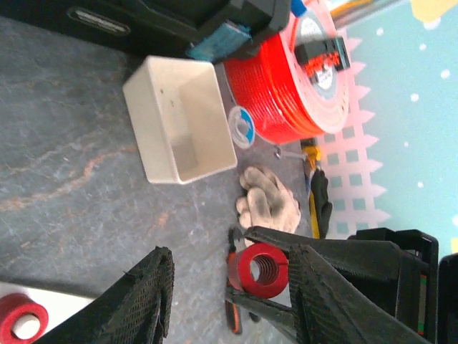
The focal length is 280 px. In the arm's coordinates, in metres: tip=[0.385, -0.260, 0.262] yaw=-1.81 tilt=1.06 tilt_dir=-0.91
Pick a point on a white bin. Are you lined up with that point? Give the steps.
White bin: at (172, 94)
Going straight down, the gripper lands at: (37, 266)
Error right in the picture ≈ 0.127 m
Error up in the picture ≈ 0.240 m
Picture right, in the arm's axes = (cos(yaw), sin(yaw)) = (cos(-1.81), sin(-1.81)) = (-0.237, -0.972)
Picture up, in the arm's axes = (-sin(yaw), cos(yaw)) = (0.972, -0.237)
Move = error right · picture right + error up · picture up = 0.127 · (-0.237, -0.972) + 0.240 · (0.972, -0.237) = (0.203, -0.180) m
Goal = tip + move = (0.385, -0.260) + (0.203, -0.180) = (0.588, -0.440) m
Distance to move = √(0.203² + (-0.180)²) = 0.271 m
Lined up (within 0.02 m)? 0.271 ≥ 0.02, so no
